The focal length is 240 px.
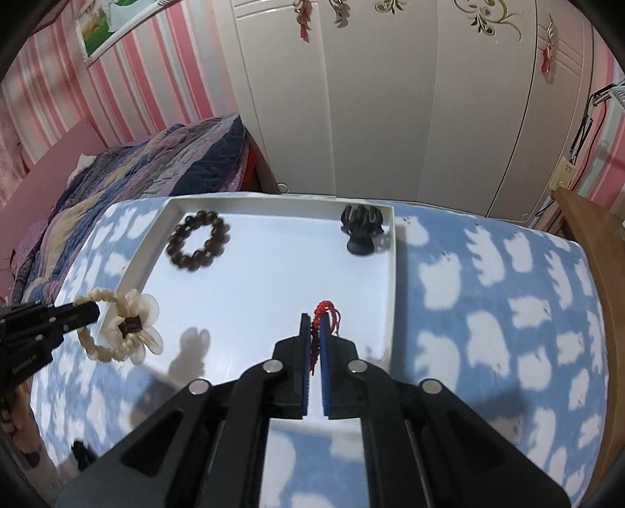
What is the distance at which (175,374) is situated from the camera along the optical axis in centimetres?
20.8

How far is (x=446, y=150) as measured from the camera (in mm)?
826

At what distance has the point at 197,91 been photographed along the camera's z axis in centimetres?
130.8

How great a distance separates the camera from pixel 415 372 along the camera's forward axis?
193 mm

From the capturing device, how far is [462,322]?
210mm

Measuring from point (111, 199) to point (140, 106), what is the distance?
1249 millimetres

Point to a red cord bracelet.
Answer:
(325, 308)

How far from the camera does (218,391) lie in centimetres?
6.2

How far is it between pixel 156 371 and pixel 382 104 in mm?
995

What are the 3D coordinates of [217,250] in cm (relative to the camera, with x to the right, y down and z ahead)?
(-12.5, -0.7, 29.5)

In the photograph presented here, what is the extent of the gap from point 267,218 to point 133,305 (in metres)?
0.21

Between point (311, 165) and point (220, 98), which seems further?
point (220, 98)

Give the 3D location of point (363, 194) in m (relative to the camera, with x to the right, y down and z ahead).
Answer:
(0.248, -0.303, 1.140)

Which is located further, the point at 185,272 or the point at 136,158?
the point at 136,158

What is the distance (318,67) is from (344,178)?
534 millimetres

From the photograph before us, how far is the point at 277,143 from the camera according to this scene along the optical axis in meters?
0.99

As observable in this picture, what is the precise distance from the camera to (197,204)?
1.081 ft

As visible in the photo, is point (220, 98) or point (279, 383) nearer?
point (279, 383)

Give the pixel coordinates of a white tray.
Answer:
(390, 274)

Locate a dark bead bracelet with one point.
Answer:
(199, 244)
